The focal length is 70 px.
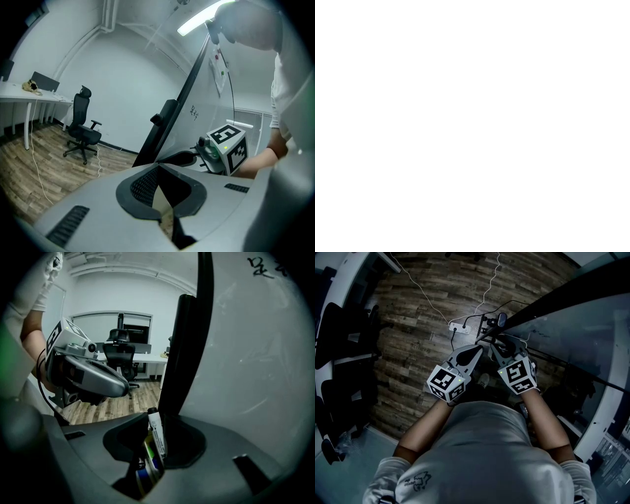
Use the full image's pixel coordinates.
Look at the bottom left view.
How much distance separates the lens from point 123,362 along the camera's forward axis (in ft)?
3.90

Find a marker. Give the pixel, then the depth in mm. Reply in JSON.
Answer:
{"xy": [155, 434], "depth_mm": 96}

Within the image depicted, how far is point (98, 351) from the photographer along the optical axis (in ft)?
4.96

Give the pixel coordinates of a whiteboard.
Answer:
(256, 351)

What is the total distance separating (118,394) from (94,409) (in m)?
1.51

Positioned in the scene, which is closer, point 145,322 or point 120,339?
point 120,339

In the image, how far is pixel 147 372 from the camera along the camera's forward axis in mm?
2227

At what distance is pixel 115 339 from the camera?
2.917 feet

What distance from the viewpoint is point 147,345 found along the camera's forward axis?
1.84m

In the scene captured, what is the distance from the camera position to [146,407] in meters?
1.32

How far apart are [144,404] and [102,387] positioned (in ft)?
4.57

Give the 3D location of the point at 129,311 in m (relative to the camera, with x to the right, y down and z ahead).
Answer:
(-0.704, -1.626, 1.445)

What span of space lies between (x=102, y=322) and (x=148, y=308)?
122.3cm

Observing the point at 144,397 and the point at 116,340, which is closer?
the point at 116,340

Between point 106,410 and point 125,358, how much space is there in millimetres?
957

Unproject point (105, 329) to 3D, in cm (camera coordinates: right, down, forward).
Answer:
(-132.3, -119.8, 149.2)

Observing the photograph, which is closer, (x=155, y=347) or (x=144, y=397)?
(x=144, y=397)

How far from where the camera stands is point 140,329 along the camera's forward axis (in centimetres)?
185.0

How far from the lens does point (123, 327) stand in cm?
166.7
